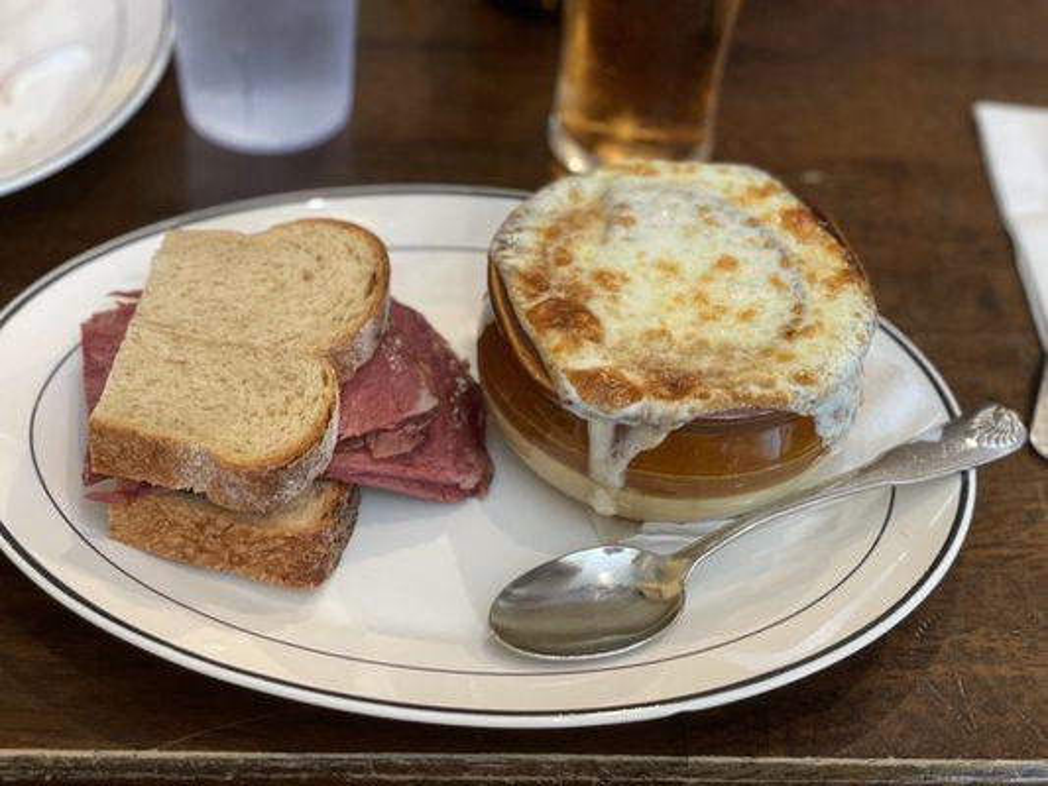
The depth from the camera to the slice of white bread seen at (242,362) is 0.678 metres.
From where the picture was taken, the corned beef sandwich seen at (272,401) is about 0.667 metres away.
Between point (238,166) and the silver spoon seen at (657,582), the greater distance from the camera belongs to point (238,166).
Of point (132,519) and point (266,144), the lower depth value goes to point (132,519).
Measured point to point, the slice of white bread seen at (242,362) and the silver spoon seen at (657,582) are 0.152 metres apart.
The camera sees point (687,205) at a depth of 0.703 metres.
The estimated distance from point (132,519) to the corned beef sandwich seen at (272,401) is 0.058 metres.
